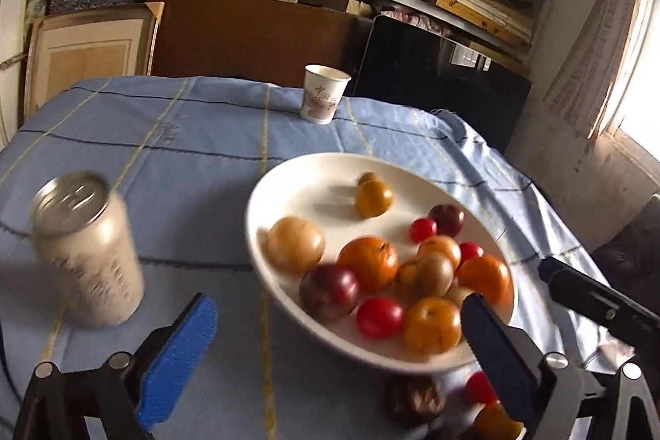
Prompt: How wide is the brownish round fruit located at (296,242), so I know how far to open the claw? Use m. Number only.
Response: 0.043

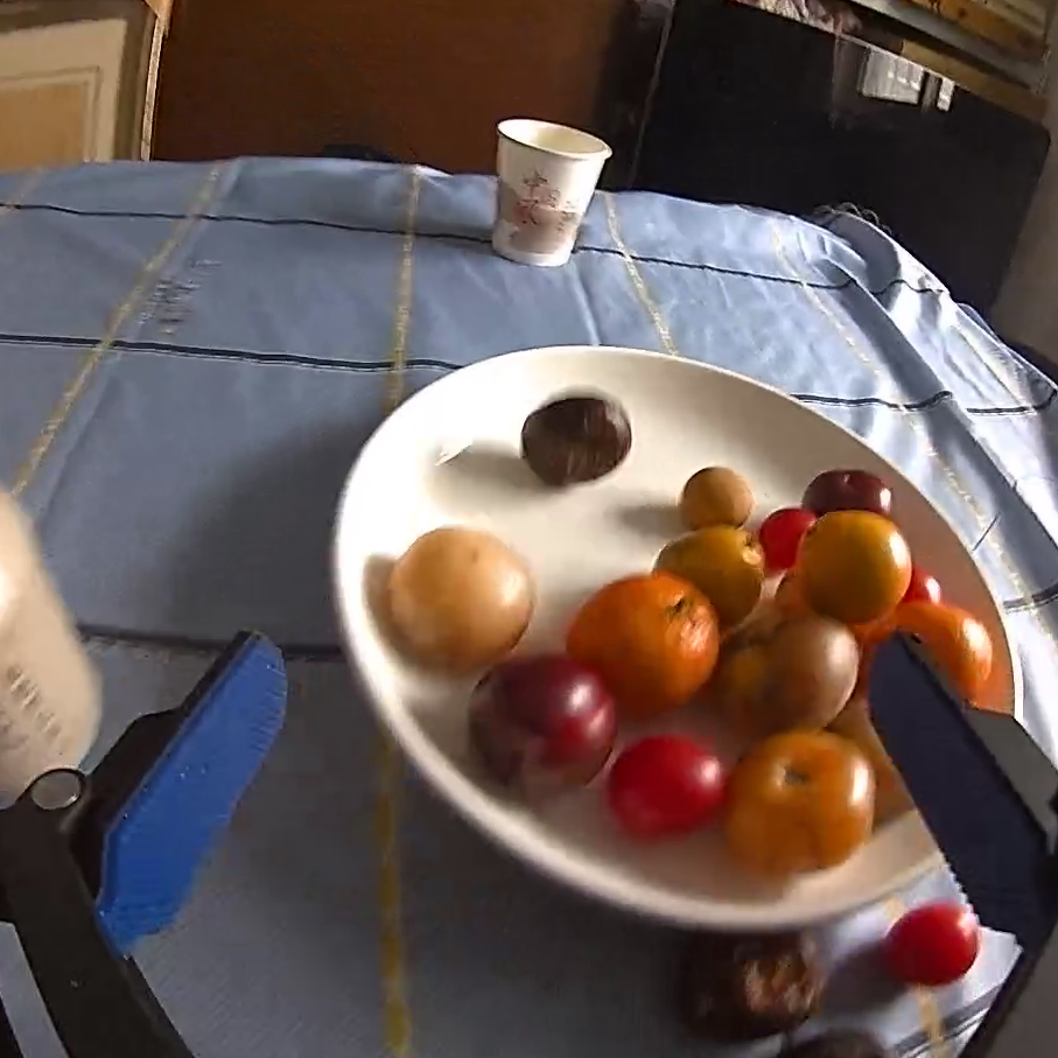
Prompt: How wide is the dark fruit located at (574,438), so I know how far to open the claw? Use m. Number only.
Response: 0.045

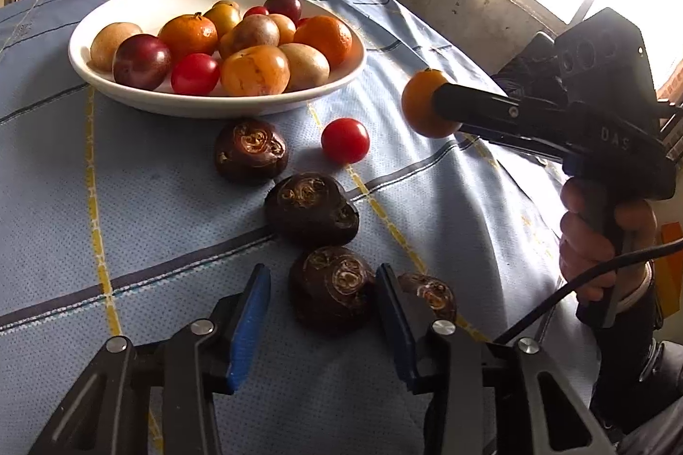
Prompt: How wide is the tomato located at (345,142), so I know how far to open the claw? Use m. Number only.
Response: 0.031

